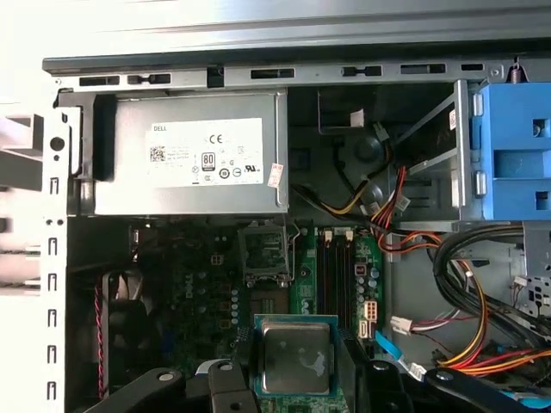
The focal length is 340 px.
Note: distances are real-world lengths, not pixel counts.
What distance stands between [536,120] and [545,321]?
21.9 cm

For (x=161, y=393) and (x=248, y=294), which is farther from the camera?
(x=248, y=294)

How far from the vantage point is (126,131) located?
226mm

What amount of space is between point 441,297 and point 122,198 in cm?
32.4

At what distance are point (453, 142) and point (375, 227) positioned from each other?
0.367ft

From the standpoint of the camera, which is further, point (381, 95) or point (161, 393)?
point (381, 95)

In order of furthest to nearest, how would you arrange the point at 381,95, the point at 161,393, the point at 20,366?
the point at 20,366
the point at 381,95
the point at 161,393

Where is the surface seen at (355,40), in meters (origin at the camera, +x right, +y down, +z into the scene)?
(0.048, -0.104, 0.205)

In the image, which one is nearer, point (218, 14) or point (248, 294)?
point (218, 14)

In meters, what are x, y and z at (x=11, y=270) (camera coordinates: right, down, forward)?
(-0.302, 0.068, 0.385)

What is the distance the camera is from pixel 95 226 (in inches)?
9.92

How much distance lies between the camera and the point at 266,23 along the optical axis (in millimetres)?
207

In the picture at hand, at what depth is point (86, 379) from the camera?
223 mm

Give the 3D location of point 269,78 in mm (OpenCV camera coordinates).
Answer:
(-4, -83, 211)

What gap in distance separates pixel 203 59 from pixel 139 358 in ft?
0.793

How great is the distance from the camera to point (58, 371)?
207 mm

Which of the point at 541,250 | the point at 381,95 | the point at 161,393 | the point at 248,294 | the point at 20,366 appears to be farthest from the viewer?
the point at 20,366

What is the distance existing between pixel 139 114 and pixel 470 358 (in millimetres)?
325

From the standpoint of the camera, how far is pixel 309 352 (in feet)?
0.495

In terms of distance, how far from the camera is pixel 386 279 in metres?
0.358

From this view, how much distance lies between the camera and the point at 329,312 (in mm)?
348

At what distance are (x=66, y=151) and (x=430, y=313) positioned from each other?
36.1cm

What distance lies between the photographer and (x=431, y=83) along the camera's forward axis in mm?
210
